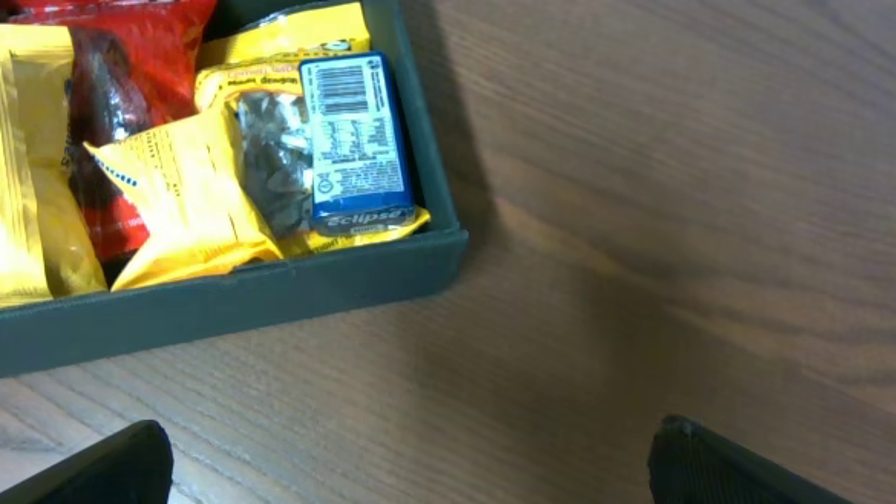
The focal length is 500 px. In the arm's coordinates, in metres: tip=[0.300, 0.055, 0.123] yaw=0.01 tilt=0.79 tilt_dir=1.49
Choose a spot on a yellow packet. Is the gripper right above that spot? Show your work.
Yellow packet: at (170, 166)
Going straight down, the gripper lands at: (378, 457)
Error right in the image ~ -0.079 m
Error up in the image ~ 0.097 m
Image right, in the arm's axes = (cos(yaw), sin(yaw)) = (cos(0.01), sin(0.01)) = (1.000, 0.010)
Image up, in the arm's axes = (-sin(yaw), cos(yaw)) = (-0.010, 1.000)
Move = error right * image right + error up * image up = -0.079 * (1.000, 0.010) + 0.097 * (-0.010, 1.000) = (-0.080, 0.096) m
Target = tip + move = (0.300, 0.055) + (-0.080, 0.096) = (0.220, 0.151) m
Length of the move = sqrt((-0.080)**2 + 0.096**2) = 0.125 m
Lined up (within 0.02 m)? 0.125 >= 0.02, so no
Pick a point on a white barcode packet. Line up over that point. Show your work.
White barcode packet: at (360, 186)
Going straight down, the gripper lands at: (378, 457)
Error right in the image ~ -0.012 m
Error up in the image ~ 0.096 m
Image right, in the arm's axes = (cos(yaw), sin(yaw)) = (cos(0.01), sin(0.01)) = (1.000, 0.010)
Image up, in the arm's axes = (-sin(yaw), cos(yaw)) = (-0.010, 1.000)
Move = error right * image right + error up * image up = -0.012 * (1.000, 0.010) + 0.096 * (-0.010, 1.000) = (-0.013, 0.096) m
Target = tip + move = (0.300, 0.055) + (-0.013, 0.096) = (0.287, 0.151) m
Length of the move = sqrt((-0.013)**2 + 0.096**2) = 0.097 m
Already lined up (within 0.02 m)? 0.097 >= 0.02, so no
